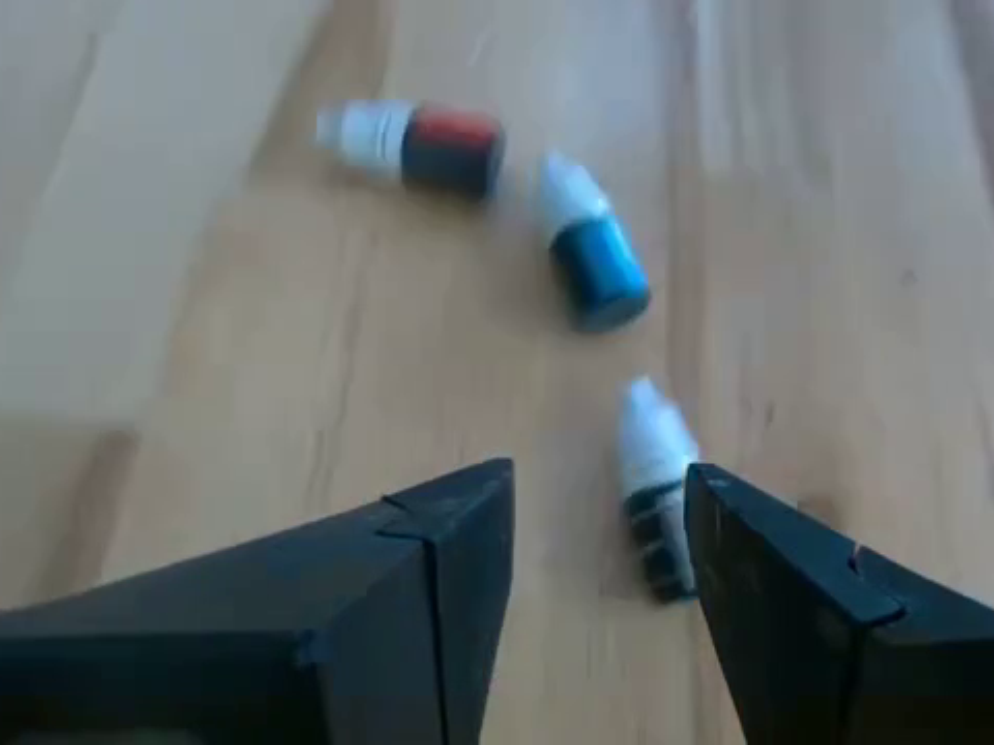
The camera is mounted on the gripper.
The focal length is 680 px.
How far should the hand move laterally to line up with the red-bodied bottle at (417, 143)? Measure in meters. Estimate: 0.043 m to the left.
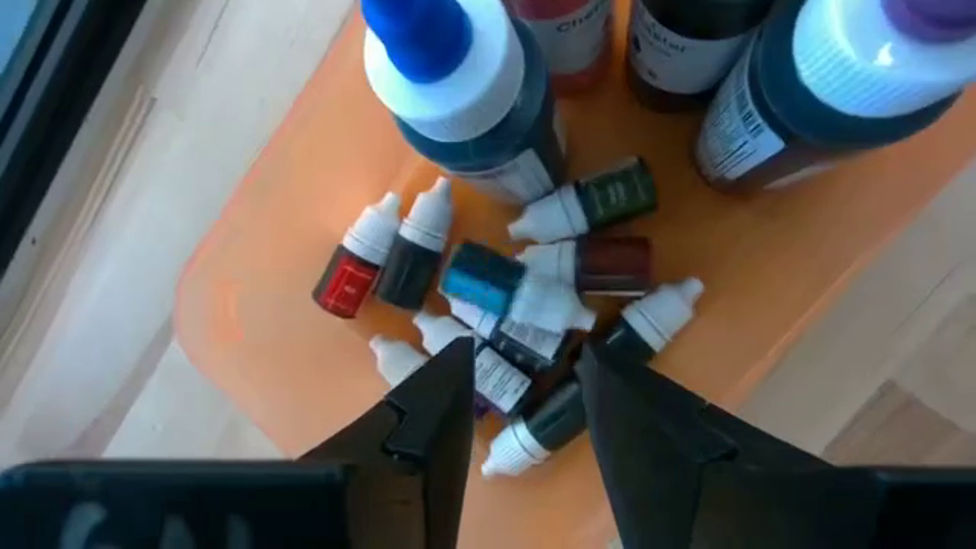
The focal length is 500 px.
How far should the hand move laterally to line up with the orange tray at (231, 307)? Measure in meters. Estimate: 0.120 m to the left.
